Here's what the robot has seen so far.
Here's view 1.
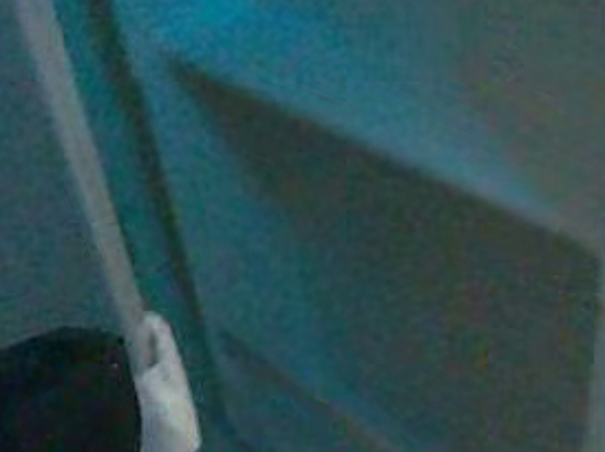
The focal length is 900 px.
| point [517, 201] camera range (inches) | 15 |
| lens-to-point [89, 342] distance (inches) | 4 |
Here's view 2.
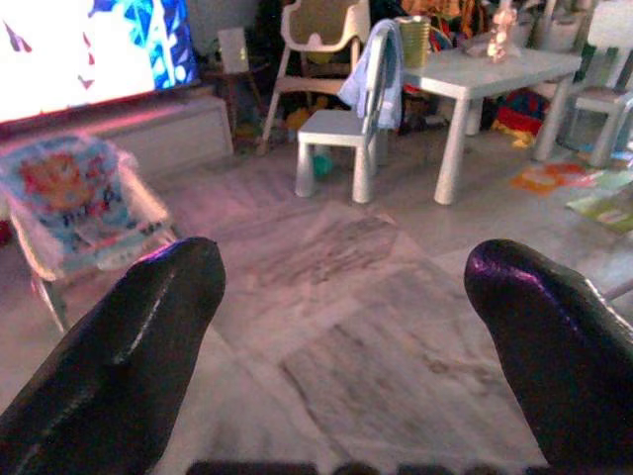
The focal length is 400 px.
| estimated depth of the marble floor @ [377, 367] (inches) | 39 |
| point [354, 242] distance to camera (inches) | 55 |
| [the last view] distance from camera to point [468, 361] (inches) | 39 |
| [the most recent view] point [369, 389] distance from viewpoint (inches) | 37 |
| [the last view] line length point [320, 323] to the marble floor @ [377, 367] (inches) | 8 |
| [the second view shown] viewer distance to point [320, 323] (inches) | 43 |
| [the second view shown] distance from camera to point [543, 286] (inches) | 3 |
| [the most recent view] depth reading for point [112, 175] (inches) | 52 |
